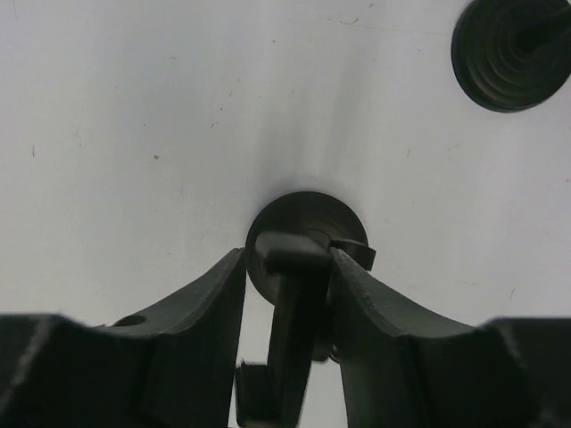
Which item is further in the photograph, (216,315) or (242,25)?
(242,25)

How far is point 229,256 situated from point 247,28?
0.795ft

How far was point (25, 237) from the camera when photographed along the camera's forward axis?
0.303 metres

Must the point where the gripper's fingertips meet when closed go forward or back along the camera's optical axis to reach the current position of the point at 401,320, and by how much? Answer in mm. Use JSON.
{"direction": "back", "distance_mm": 76}

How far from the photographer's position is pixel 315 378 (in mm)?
335

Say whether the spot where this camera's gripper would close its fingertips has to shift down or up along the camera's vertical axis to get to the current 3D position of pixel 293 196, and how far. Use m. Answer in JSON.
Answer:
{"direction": "up", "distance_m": 0.034}

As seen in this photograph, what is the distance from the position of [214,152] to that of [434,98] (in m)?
0.205

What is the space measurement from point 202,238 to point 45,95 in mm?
179

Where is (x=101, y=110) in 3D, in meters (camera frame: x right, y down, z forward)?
(-0.162, -0.091, 0.297)

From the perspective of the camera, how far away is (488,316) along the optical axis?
1.122 feet

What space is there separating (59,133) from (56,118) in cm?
1.3

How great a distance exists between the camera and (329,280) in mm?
136

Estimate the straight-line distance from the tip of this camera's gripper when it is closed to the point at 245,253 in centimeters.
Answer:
16.9

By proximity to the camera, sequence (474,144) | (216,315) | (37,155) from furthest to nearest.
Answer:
(474,144), (37,155), (216,315)

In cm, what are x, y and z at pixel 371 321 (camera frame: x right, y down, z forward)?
(1.8, 2.3, 7.6)

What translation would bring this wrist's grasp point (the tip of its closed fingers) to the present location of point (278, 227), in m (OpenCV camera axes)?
(-0.008, -0.007, 0.156)

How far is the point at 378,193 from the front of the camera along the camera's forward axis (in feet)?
1.055

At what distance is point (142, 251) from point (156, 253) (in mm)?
13

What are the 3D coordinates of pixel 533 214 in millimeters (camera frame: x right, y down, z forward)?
(236, -2, 334)

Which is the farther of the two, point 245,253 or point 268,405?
point 245,253

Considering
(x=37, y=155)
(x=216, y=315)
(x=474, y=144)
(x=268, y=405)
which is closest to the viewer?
(x=216, y=315)

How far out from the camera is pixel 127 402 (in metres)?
0.049

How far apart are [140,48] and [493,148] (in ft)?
1.081

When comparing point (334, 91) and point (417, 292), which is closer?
point (334, 91)

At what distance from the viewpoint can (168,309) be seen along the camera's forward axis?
84 mm

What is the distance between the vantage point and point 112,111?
0.297 m

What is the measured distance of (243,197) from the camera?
313 mm
